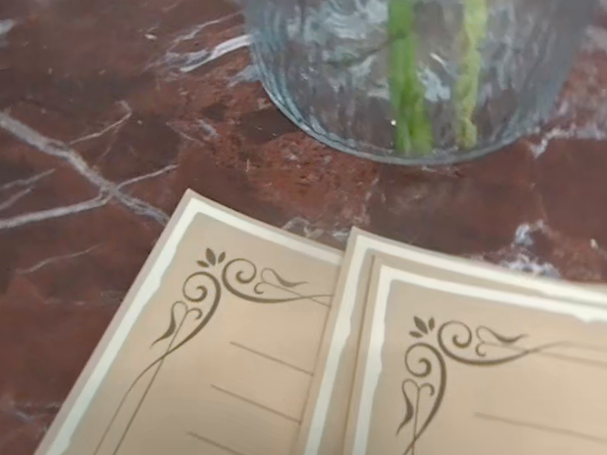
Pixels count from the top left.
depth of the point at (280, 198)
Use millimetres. 197 millimetres or so.
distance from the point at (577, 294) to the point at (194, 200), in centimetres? About 12 centimetres.
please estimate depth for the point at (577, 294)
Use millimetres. 173 millimetres from the camera.
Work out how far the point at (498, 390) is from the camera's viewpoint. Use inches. The depth is 6 inches.
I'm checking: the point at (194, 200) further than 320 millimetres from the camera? No.
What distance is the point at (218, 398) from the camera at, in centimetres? Estimated at 16 centimetres.
